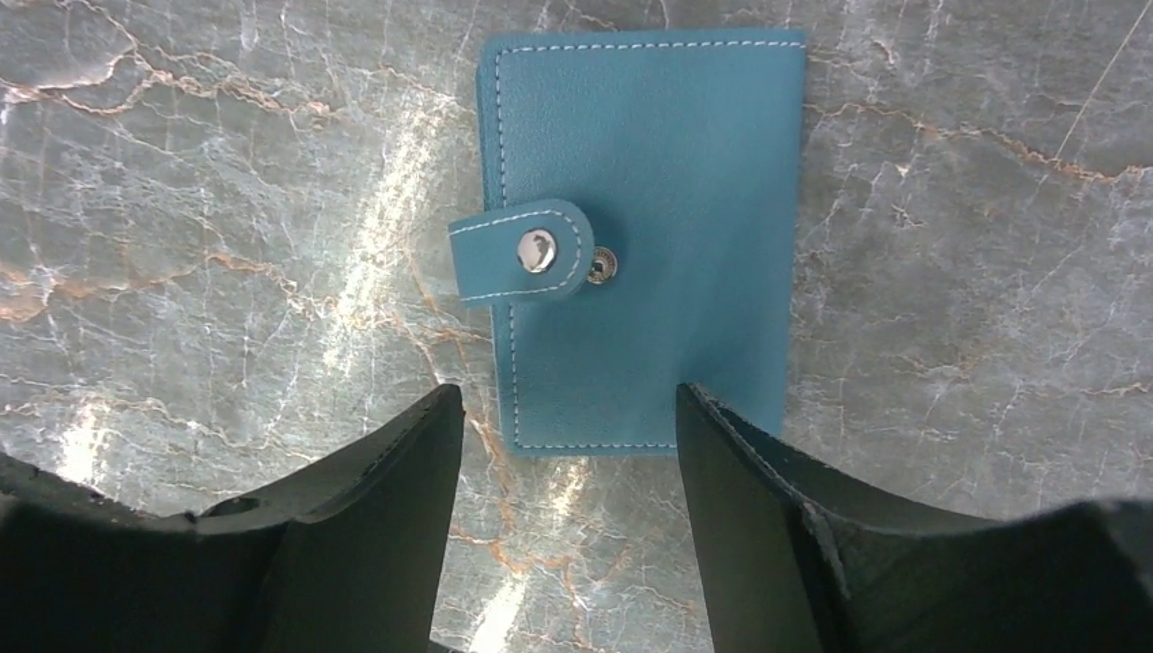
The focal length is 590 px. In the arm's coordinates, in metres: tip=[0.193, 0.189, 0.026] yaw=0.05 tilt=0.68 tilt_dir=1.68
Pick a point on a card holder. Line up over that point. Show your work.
Card holder: pixel (622, 255)
Where the gripper would land: (569, 395)
Offset right in the image: about 0.013 m
Offset up in the image: about 0.035 m
Image right, in the arm's axes = (cos(yaw), sin(yaw)) = (cos(0.05), sin(0.05)) = (0.999, 0.050)
Image up, in the arm's axes = (-sin(yaw), cos(yaw)) = (-0.050, 0.999)
Move = offset right * image right + offset up * image up = 0.013 * (0.999, 0.050) + 0.035 * (-0.050, 0.999) = (0.011, 0.036) m
New position = tip + move = (0.193, 0.189) + (0.011, 0.036) = (0.204, 0.225) m
Distance to move = sqrt(0.011^2 + 0.036^2) = 0.038 m
Lined up before moving (within 0.02 m)? 0.038 >= 0.02, so no
